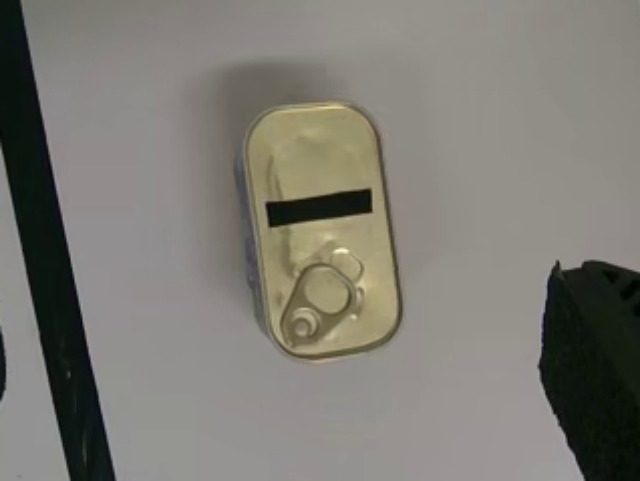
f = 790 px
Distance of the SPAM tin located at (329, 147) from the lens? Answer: 31.6 cm
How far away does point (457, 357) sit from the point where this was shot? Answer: 37.3 cm
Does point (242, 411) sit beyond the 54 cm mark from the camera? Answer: no
